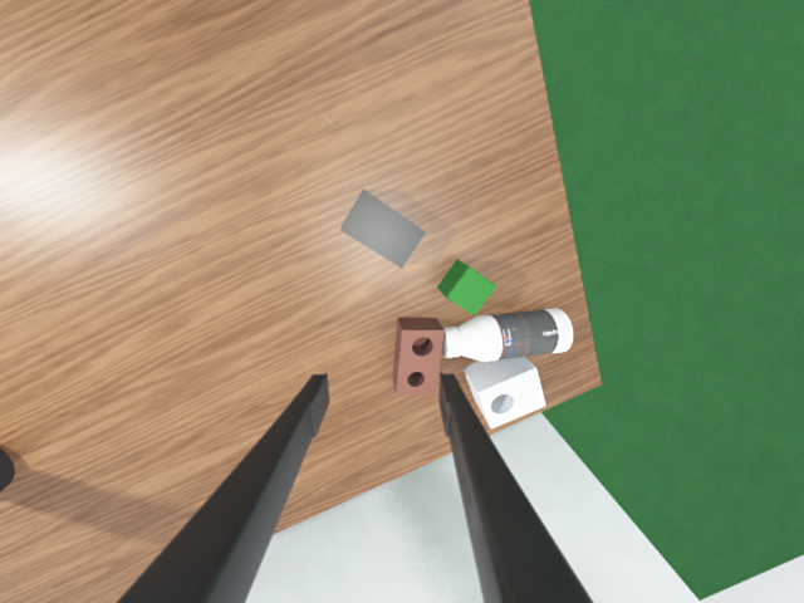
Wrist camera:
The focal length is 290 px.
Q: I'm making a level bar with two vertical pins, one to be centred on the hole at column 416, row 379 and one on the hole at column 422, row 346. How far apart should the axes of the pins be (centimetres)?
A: 3.7 centimetres
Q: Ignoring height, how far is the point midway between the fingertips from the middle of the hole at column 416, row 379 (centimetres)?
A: 9.4 centimetres
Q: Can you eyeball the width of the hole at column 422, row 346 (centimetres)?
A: 2.1 centimetres
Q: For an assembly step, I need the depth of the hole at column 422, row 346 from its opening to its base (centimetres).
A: 2.2 centimetres
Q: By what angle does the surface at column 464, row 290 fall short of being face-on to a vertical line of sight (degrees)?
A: 0 degrees
